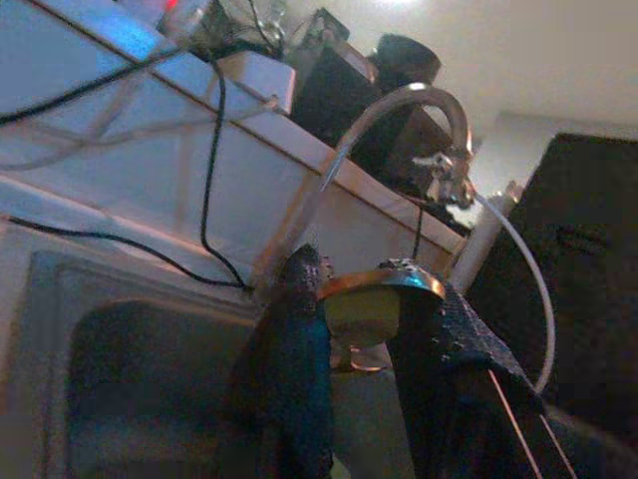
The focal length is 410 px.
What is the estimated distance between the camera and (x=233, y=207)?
0.517 meters

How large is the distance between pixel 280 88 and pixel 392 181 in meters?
0.261

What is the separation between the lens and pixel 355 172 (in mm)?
581

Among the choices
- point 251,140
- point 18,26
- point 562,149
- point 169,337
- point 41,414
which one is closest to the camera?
point 41,414

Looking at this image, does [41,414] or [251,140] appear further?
[251,140]

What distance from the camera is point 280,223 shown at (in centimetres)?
55.9

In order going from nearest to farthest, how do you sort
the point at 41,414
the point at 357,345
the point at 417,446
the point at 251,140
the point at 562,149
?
the point at 417,446 < the point at 357,345 < the point at 41,414 < the point at 251,140 < the point at 562,149

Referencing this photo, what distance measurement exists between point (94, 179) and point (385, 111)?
12.95 inches

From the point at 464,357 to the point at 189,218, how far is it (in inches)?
18.40

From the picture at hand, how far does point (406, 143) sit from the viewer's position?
0.654 meters

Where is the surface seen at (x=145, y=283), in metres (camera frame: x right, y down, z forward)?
(-0.182, 0.049, 0.422)

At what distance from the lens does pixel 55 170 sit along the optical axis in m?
0.400

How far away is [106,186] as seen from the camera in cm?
43.1

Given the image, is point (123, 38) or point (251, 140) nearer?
point (123, 38)

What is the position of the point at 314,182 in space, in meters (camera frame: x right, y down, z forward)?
(-0.006, -0.076, 0.559)

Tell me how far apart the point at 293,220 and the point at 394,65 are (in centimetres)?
35.3

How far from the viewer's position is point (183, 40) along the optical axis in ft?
1.367

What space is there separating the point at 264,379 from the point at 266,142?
0.472m

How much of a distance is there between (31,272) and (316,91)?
17.20 inches

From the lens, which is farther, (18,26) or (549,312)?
(549,312)

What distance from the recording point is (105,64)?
385 millimetres

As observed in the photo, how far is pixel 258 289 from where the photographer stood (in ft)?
1.764

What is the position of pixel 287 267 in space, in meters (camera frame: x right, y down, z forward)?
(-0.007, 0.007, 0.095)
